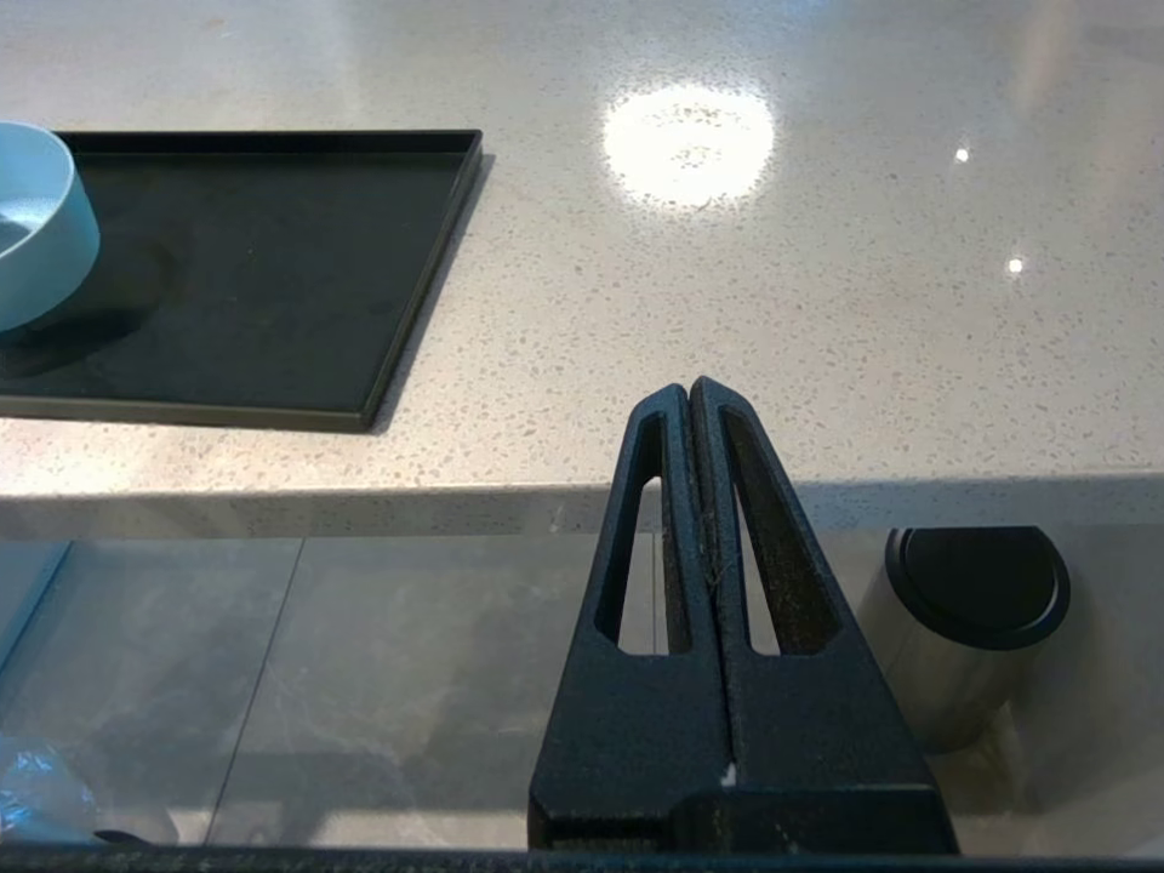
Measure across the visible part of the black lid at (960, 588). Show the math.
Real span ≈ 17.9 cm
Edge pixels: (894, 590), (1069, 587)
Span in pixels = √((1069 − 894)² + (590 − 587)²) = 175 px
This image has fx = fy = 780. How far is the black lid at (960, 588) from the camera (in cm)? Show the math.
Depth = focal length × real span / span in pixels = 780 × 17.9 / 175 = 79.8 cm
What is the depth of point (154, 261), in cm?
42.2
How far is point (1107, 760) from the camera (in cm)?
79.7
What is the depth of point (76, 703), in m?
1.055
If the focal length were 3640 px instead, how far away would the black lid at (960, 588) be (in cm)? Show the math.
Depth = focal length × real span / span in pixels = 3640 × 17.9 / 175 = 372.3 cm
